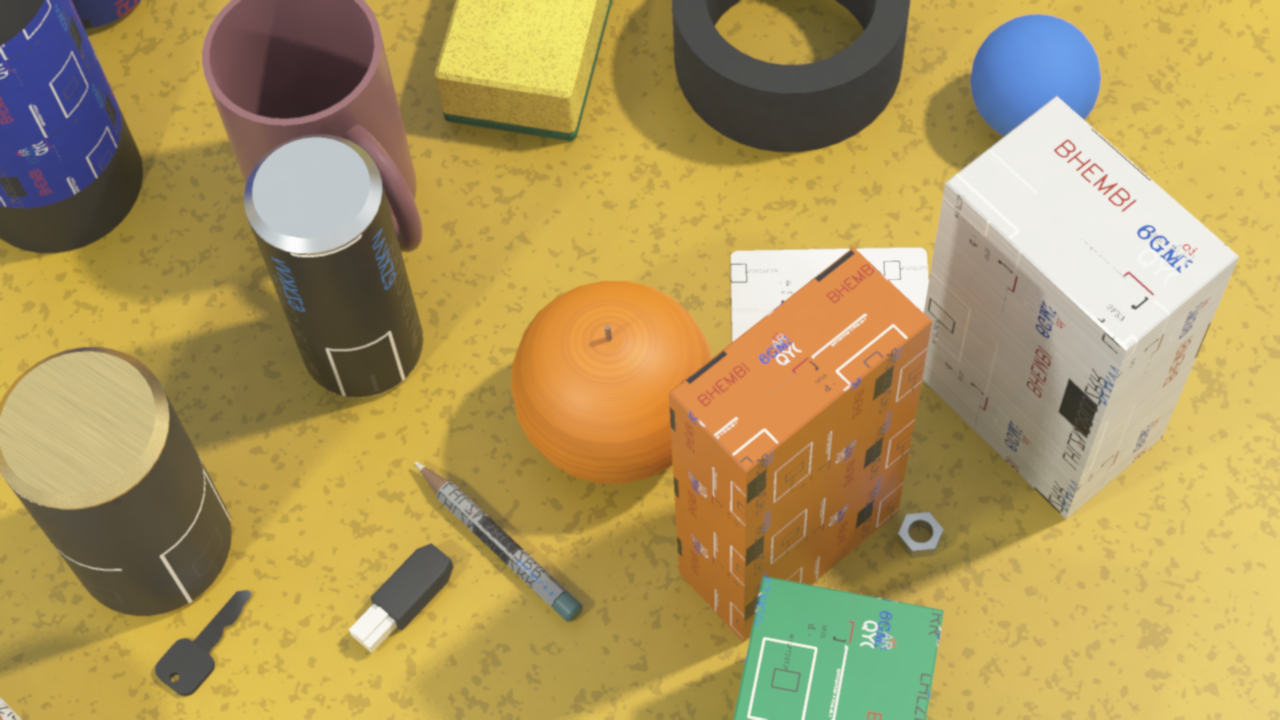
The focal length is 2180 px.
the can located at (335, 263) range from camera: 831 mm.
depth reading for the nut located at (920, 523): 898 mm.
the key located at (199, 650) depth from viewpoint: 886 mm.
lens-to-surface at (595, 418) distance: 856 mm.
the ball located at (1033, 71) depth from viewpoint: 937 mm.
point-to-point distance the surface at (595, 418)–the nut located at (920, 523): 146 mm.
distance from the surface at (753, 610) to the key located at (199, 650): 226 mm.
